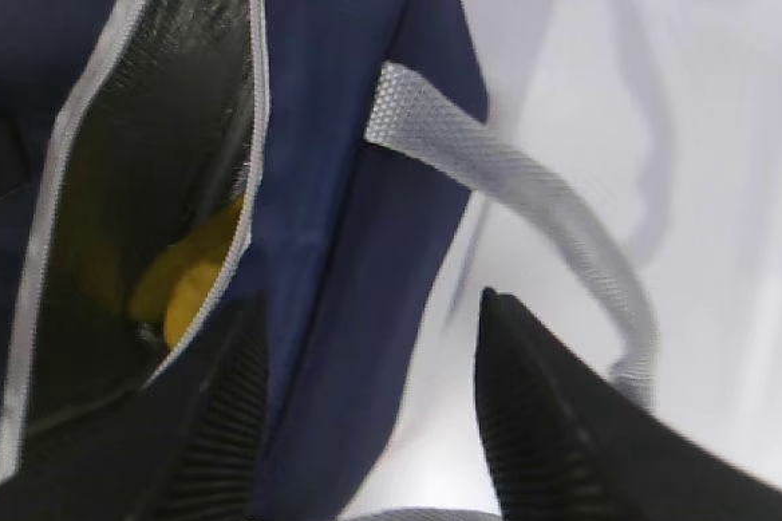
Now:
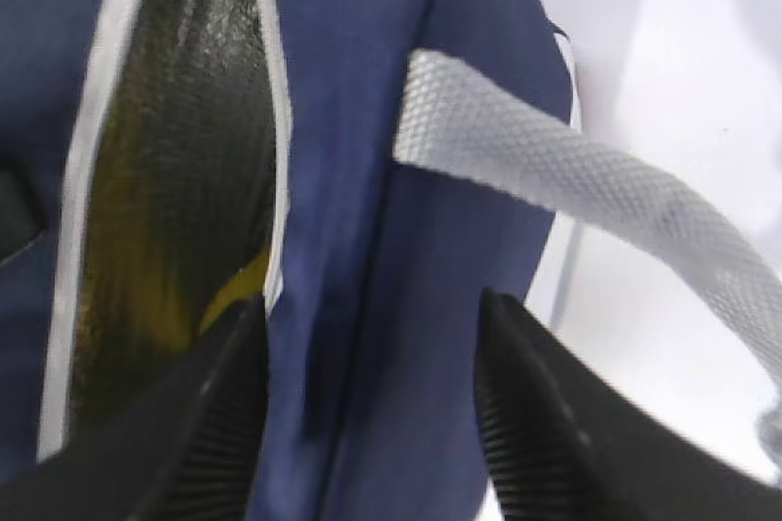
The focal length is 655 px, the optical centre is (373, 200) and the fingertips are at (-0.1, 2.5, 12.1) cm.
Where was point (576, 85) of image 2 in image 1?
[491, 103]
